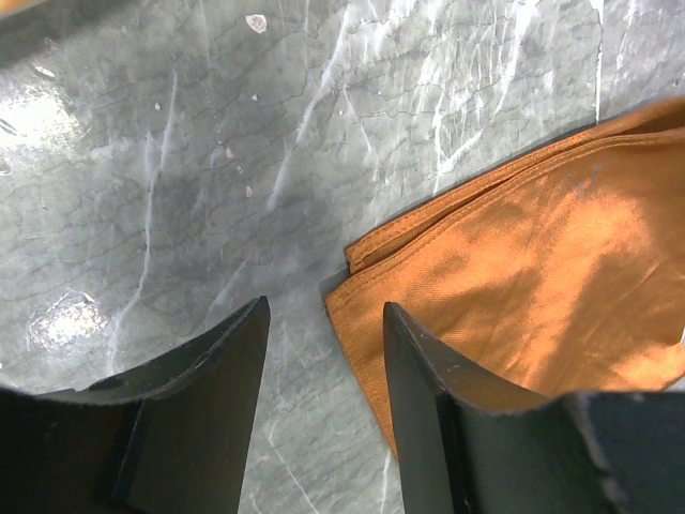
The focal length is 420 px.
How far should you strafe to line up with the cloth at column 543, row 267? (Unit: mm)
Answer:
125 millimeters right
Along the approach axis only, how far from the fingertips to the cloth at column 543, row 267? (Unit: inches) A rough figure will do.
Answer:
3 inches
